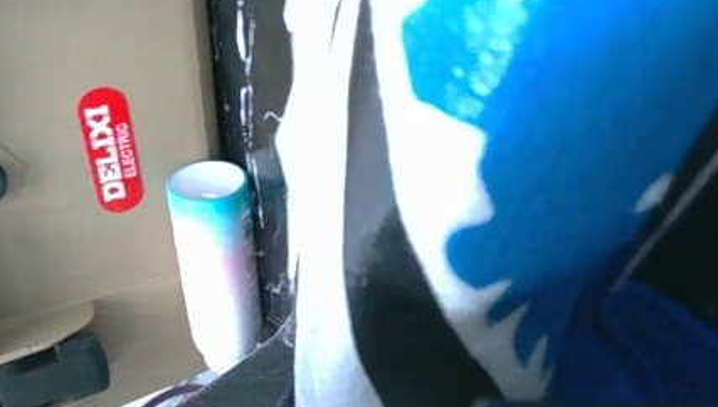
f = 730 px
* **the point at [174, 360] depth value:** 499 millimetres.
* **the point at [407, 350] depth value:** 70 millimetres.
* **the point at [179, 74] depth value:** 396 millimetres.
* **the point at [231, 126] depth value:** 426 millimetres.
* **the point at [158, 27] depth value:** 376 millimetres.
* **the point at [290, 360] depth value:** 97 millimetres.
* **the point at [106, 140] depth:** 396 millimetres.
* **spatial distance the point at [407, 350] to the point at [179, 74]:** 350 millimetres.
